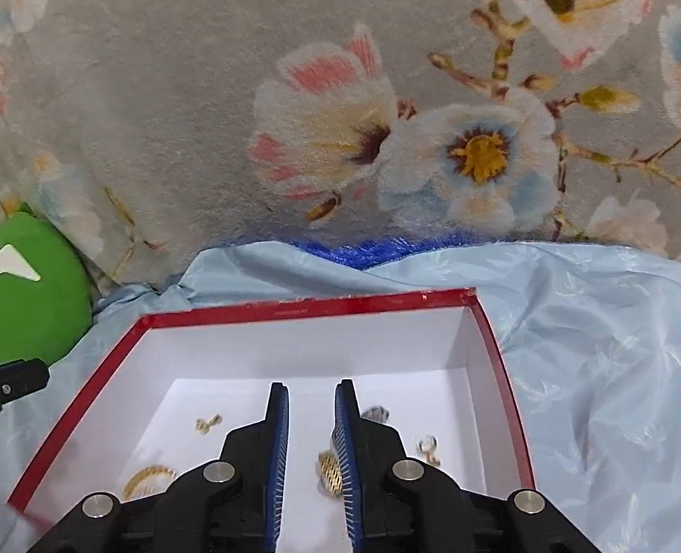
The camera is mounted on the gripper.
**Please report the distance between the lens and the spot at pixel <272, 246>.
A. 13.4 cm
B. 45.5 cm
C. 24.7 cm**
B.

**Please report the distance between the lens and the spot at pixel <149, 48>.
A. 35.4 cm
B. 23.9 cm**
A.

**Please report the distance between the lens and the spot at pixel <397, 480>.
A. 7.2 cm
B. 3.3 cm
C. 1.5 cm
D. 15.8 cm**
A.

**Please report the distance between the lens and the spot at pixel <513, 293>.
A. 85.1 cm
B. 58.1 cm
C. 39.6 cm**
C.

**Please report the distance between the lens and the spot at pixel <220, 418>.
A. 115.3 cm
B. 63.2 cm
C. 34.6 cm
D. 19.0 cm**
C.

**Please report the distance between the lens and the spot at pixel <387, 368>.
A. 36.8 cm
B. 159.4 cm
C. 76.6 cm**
A.

